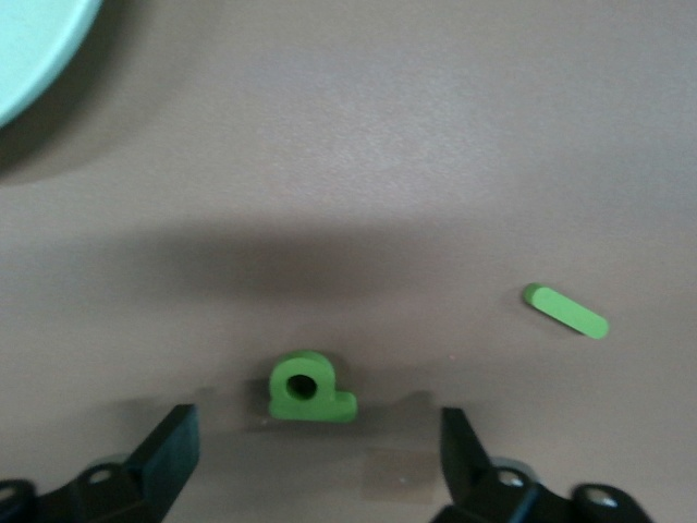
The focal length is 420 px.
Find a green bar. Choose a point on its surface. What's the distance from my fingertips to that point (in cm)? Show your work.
Where the fingertips would meet: at (323, 416), depth ~ 16.4 cm
Green bar: at (540, 296), depth ~ 15.4 cm
Forward = object depth - fingertip depth = 15.4 - 16.4 = -1.0 cm
Right of the fingertips ~ 8.0 cm
Down from the fingertips ~ -4.7 cm
Distance = sqrt(forward**2 + right**2 + down**2) = sqrt((-1.0)**2 + 8.0**2 + (-4.7)**2) = 9.3 cm
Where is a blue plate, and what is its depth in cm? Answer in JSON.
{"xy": [41, 32], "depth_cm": 12.1}
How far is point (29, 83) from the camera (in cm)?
11.6
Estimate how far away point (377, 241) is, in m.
0.156
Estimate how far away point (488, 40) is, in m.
0.148
